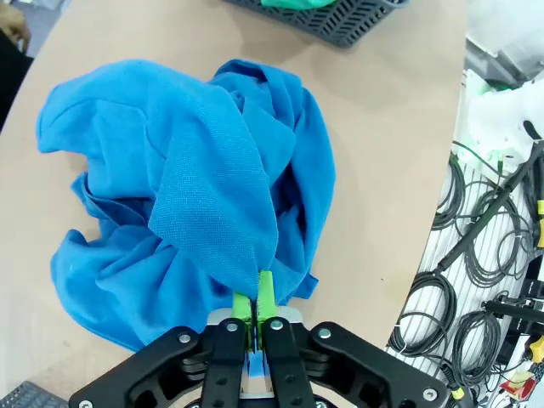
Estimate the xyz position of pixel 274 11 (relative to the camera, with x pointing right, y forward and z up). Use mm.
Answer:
(3, 332, 243)

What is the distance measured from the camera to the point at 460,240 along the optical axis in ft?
1.76

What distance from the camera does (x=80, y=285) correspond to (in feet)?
0.67

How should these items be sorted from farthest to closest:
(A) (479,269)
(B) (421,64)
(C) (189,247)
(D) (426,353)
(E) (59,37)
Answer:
(A) (479,269)
(D) (426,353)
(B) (421,64)
(E) (59,37)
(C) (189,247)

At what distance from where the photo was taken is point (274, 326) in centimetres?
10.7

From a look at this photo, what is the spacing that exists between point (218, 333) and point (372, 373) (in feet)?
0.18

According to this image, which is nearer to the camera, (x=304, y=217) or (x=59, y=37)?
(x=304, y=217)

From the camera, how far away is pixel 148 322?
0.17 m

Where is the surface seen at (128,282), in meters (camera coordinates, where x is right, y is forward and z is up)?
(-0.090, 0.175, -0.048)

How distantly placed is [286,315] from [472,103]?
0.68 metres

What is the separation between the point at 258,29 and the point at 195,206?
31.3cm

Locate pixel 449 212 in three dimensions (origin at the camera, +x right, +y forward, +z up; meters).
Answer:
(0.362, 0.558, -0.013)

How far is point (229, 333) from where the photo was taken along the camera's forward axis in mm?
103

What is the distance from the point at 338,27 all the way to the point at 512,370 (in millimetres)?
908

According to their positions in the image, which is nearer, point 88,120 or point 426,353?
point 88,120

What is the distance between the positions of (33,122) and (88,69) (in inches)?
3.86

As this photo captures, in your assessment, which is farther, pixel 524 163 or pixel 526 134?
pixel 524 163

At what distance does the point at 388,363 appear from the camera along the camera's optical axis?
0.08 meters

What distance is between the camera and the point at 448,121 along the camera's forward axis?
1.322 ft

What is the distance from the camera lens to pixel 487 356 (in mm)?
577

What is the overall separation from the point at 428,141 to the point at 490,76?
1.80m

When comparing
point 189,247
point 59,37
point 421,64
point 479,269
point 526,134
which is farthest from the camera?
point 479,269

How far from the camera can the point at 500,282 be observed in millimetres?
601
